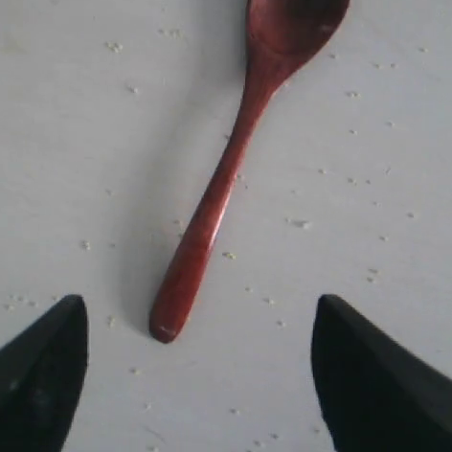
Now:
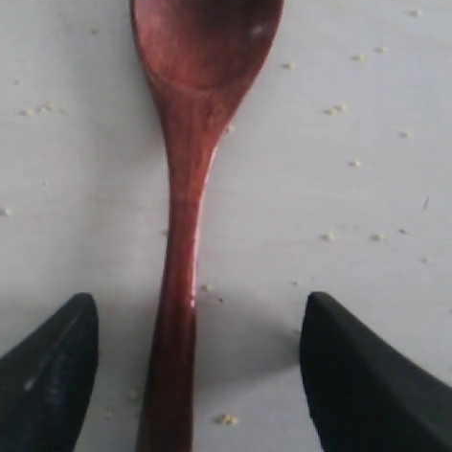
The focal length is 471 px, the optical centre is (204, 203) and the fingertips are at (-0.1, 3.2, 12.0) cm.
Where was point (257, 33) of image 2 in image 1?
[322, 29]
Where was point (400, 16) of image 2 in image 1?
[413, 49]
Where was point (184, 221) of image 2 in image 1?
[243, 131]
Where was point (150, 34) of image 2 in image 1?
[257, 9]
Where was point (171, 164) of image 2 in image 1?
[245, 94]
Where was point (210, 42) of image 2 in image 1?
[291, 26]
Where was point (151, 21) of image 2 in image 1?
[260, 1]
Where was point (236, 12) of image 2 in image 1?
[312, 12]
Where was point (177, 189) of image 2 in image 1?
[244, 109]
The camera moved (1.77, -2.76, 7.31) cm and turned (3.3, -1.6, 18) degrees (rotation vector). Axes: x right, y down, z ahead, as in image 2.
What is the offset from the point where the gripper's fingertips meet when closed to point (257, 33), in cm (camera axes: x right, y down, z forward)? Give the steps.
Same point in image 1: (322, 29)
Lens distortion: small
With the camera's turn undone = (322, 29) rotated by (-3.3, 1.6, -18) degrees = (279, 29)
Parallax in x = 279 - 257 = 22 px
Pixels from centre = 279 - 204 = 75 px
Depth = (focal length * move right - pixels from centre * move ahead) / parallax = (471 * 1.77 - 75 * 7.31) / 22 = (833.67 - 548.25) / 22 = 285.42 / 22 = 13.0 cm
Right of the camera = (x - centre x) * depth / focal length = (257 - 204) * 13.0 / 471 = 1.5 cm
Down from the camera = (y - centre y) * depth / focal length = (33 - 203) * 13.0 / 471 = -4.7 cm
Offset = (right, down, depth) - fingertips = (1.5, -4.7, 13.0) - (-0.1, 3.2, 12.0) = (1.6, -7.9, 1.0) cm
Between the fingers? no
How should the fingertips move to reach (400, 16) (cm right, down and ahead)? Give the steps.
Same point in image 1: (413, 49)
Lens distortion: small
With the camera's turn undone = (413, 49) rotated by (-3.3, 1.6, -18) degrees = (371, 18)
Parallax in x = 371 - 400 = -29 px
Pixels from centre = 371 - 204 = 167 px
Depth = (focal length * move right - pixels from centre * move ahead) / parallax = (471 * 1.77 - 167 * 7.31) / (-29) = (833.67 - 1220.77) / (-29) = -387.1 / (-29) = 13.3 cm
Right of the camera = (x - centre x) * depth / focal length = (400 - 204) * 13.3 / 471 = 5.5 cm
Down from the camera = (y - centre y) * depth / focal length = (16 - 203) * 13.3 / 471 = -5.3 cm
Offset = (right, down, depth) - fingertips = (5.5, -5.3, 13.3) - (-0.1, 3.2, 12.0) = (5.6, -8.5, 1.3) cm
Between the fingers? no
